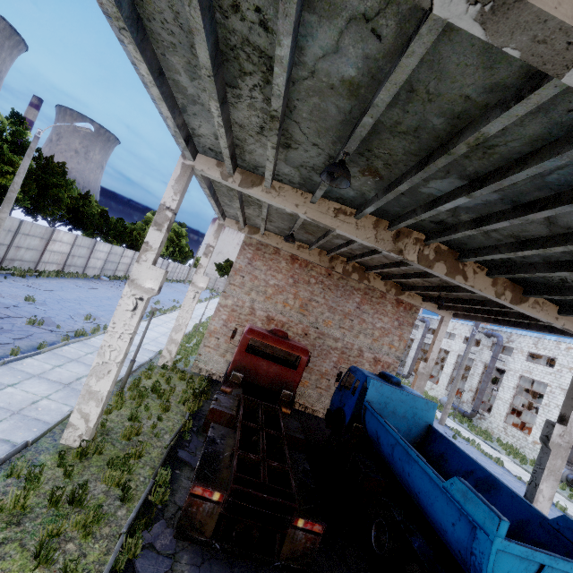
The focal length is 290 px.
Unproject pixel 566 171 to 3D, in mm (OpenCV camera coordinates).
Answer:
(3941, -1620, 4035)

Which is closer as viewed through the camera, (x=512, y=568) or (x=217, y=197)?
(x=512, y=568)

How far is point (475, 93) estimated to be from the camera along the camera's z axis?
327 cm

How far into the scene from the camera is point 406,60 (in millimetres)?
2818

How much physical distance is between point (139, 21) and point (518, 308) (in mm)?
10722

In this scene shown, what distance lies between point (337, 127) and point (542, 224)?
14.3 ft

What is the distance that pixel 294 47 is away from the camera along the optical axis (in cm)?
329

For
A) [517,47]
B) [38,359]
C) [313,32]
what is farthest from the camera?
[38,359]

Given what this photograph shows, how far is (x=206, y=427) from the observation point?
868 cm

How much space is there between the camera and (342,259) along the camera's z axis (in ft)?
49.1

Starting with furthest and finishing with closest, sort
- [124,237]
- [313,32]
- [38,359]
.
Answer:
[124,237], [38,359], [313,32]

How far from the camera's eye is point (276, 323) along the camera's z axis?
15383 mm

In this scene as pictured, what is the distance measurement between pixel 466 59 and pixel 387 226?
514 cm

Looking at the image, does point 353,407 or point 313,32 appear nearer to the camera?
point 313,32

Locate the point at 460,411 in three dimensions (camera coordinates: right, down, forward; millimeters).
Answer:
(20001, 14345, 32906)

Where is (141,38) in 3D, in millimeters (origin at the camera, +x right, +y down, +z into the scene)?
(-1943, -3326, 3850)

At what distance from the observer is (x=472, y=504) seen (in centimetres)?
528

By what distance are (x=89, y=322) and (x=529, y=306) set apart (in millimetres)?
19599

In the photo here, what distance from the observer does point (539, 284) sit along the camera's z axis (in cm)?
785

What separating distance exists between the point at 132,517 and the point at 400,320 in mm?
14317

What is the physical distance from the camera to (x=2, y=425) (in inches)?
271

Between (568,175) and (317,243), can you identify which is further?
(317,243)

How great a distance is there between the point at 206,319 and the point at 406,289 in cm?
2175
